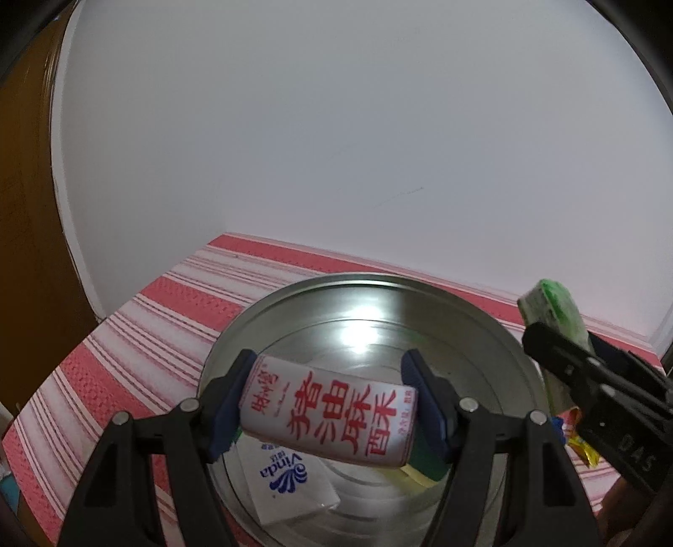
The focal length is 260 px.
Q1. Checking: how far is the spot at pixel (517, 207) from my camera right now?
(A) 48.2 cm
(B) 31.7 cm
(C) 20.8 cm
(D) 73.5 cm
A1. (B)

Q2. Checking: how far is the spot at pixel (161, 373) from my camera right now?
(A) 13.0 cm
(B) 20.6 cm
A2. (B)

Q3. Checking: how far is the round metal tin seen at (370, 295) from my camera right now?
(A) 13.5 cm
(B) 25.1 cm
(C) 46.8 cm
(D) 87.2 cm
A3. (B)

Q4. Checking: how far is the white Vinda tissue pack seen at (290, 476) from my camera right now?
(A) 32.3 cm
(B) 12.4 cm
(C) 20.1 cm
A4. (B)

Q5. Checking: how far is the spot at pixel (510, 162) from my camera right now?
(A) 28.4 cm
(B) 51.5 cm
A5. (A)

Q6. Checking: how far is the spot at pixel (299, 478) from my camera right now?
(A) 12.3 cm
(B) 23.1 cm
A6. (A)

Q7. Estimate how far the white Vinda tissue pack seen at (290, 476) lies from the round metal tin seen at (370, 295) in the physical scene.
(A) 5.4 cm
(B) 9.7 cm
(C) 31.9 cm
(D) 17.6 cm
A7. (D)

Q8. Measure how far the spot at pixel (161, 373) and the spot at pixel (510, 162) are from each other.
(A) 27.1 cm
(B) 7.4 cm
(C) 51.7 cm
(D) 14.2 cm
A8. (C)

